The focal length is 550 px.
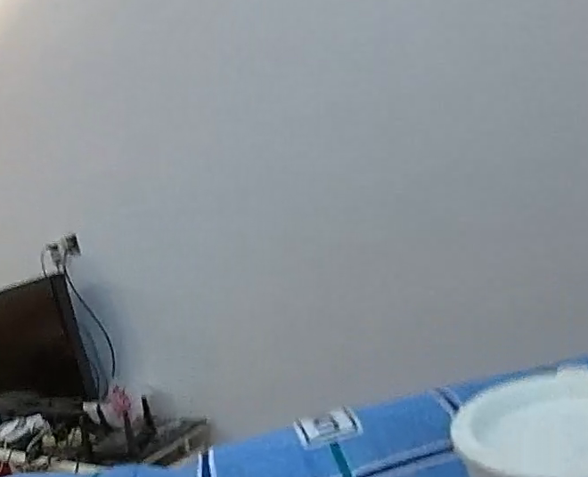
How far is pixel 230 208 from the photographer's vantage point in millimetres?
1427

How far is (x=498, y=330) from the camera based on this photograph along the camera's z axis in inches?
42.95

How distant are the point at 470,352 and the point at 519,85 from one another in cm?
58.1

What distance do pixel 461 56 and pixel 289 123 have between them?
44.0 cm

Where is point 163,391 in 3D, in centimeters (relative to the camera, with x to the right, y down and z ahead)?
(-41.6, 47.3, 164.7)

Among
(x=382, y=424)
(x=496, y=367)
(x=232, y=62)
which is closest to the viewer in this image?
(x=382, y=424)

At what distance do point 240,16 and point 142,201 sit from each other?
2.022 ft

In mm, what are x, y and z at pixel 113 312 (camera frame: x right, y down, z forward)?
(-593, 227, 1723)

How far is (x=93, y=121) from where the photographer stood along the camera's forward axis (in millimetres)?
1676

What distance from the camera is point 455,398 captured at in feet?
1.096

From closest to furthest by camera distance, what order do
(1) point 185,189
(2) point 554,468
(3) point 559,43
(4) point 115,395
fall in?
1. (2) point 554,468
2. (3) point 559,43
3. (1) point 185,189
4. (4) point 115,395

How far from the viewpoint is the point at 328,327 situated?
1312 mm

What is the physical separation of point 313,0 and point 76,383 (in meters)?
1.381

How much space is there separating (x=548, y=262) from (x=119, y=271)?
1.252m

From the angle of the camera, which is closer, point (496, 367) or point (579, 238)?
point (579, 238)

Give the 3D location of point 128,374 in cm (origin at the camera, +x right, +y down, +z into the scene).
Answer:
(-55.3, 43.6, 172.2)

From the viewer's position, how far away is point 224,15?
136.7cm

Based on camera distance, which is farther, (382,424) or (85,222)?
(85,222)

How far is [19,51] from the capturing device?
1.863m

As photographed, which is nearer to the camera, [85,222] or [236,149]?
[236,149]

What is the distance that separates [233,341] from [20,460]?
2.734 feet

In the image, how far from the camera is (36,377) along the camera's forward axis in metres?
1.817

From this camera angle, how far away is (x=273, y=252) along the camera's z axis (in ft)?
4.510
